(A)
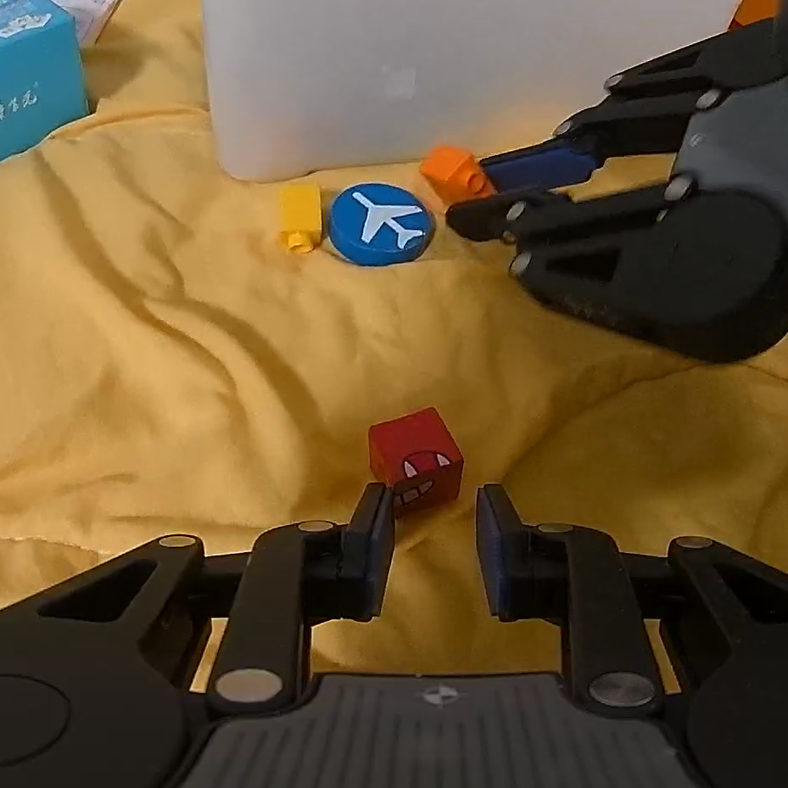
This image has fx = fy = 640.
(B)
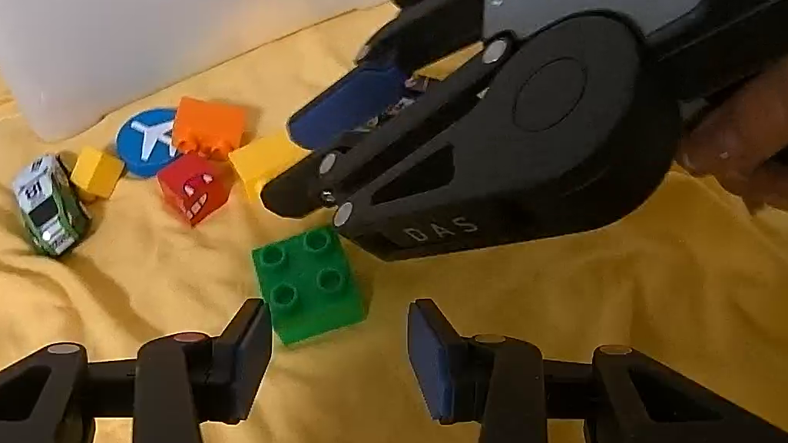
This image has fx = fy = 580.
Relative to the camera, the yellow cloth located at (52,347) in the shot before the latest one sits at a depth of 7.1 inches.
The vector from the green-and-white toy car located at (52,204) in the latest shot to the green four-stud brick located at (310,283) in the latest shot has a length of 4.7 inches.
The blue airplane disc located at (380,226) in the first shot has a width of 1.6 inches.
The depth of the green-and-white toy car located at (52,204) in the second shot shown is 8.7 inches.
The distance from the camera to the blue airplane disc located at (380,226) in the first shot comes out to 9.2 inches.
